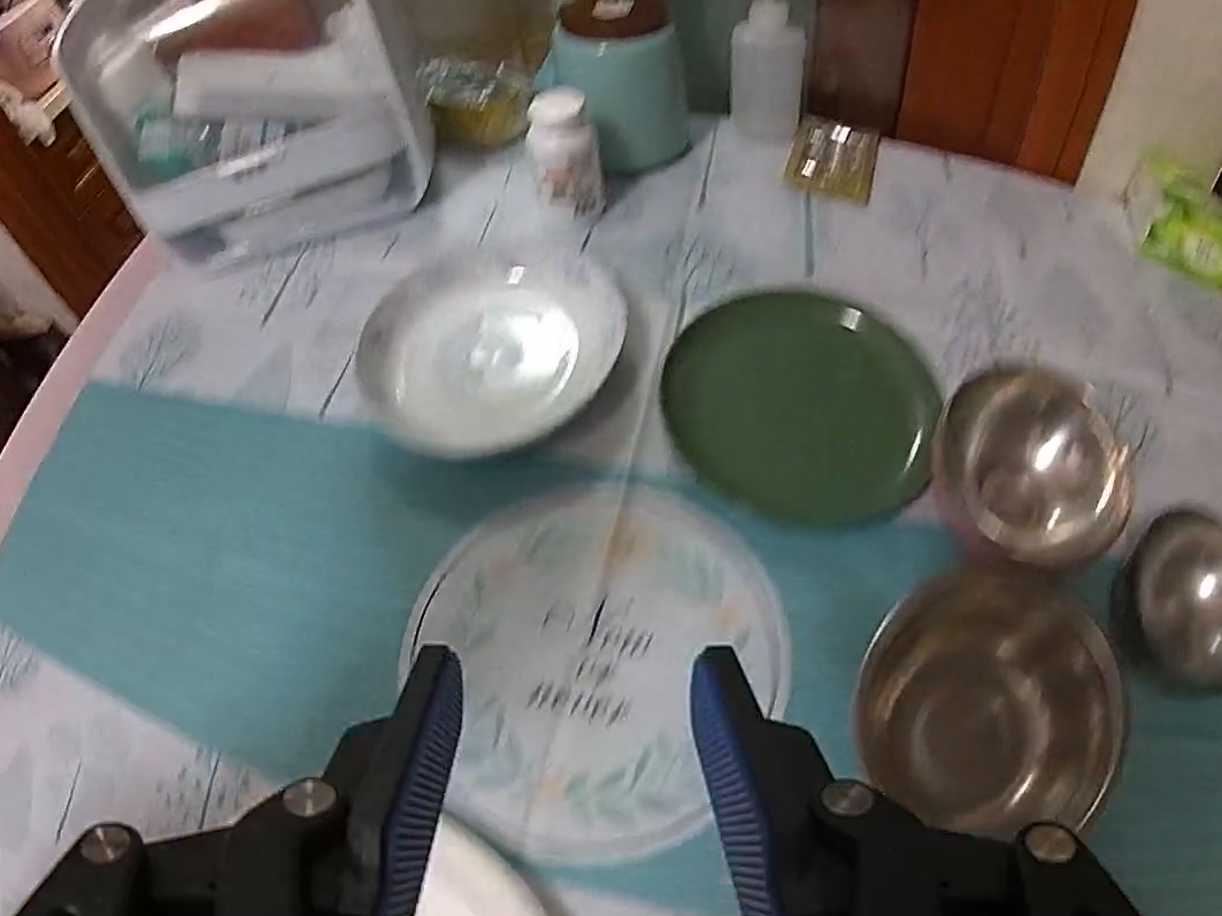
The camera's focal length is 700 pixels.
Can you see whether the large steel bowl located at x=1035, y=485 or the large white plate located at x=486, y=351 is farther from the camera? large white plate
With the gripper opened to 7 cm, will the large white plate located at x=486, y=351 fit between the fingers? no
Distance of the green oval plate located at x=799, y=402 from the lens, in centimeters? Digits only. 41.4
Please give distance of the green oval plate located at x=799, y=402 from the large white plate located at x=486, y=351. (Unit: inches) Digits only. 8.1
